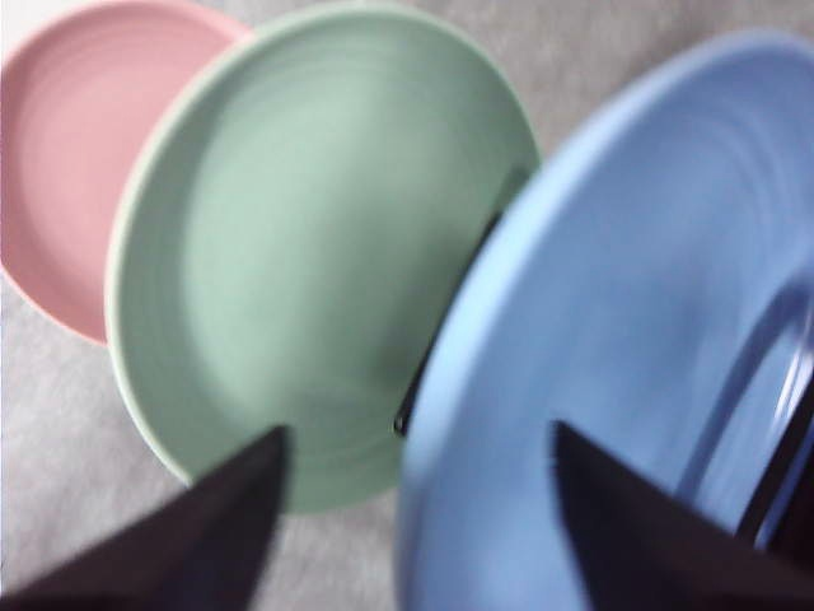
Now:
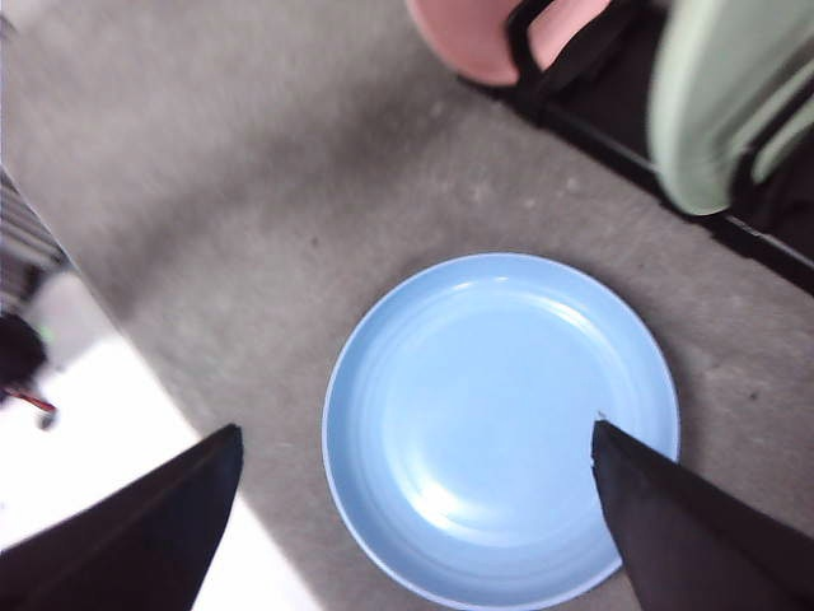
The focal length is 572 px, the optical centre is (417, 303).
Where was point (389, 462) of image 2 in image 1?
out of view
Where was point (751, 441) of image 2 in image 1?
out of view
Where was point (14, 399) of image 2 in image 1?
out of view
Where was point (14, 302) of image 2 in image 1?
out of view
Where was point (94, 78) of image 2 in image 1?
out of view
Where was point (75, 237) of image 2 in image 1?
out of view
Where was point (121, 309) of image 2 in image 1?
out of view
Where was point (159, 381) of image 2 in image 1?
out of view
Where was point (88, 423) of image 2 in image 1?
out of view
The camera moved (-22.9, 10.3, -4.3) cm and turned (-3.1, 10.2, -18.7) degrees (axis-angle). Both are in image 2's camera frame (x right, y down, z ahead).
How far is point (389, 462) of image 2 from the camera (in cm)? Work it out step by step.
Same point in image 1: out of view, so can't triangulate
Depth: about 34.5 cm
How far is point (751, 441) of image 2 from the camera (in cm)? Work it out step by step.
Same point in image 1: out of view, so can't triangulate
Depth: about 30.5 cm
